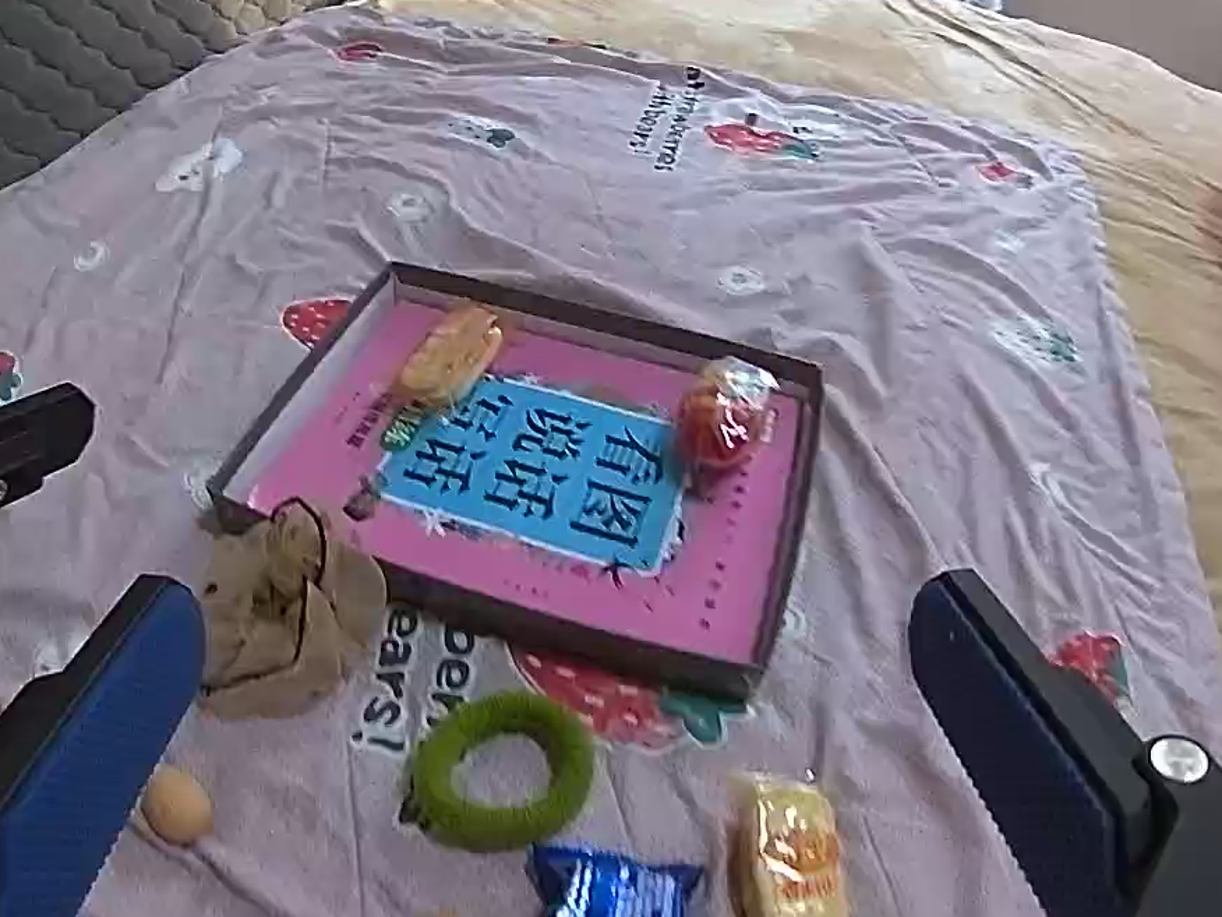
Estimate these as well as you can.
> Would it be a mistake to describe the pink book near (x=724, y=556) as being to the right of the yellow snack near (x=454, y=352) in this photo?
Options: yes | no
no
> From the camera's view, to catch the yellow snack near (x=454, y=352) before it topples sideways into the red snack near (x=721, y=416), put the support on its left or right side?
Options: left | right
right
